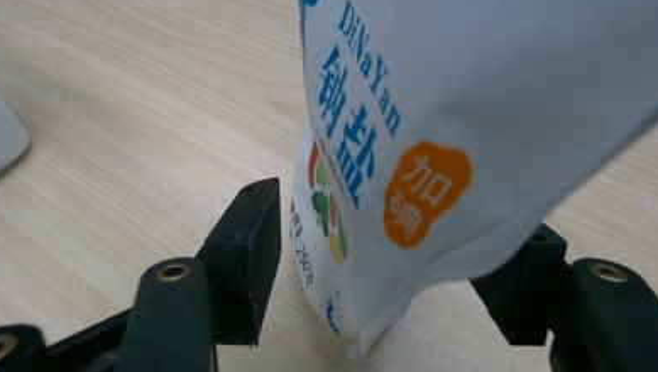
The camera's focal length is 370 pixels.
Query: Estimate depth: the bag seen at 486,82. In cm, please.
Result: about 3.9 cm
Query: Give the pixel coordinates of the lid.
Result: lid not found
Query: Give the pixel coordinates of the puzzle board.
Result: not in the image
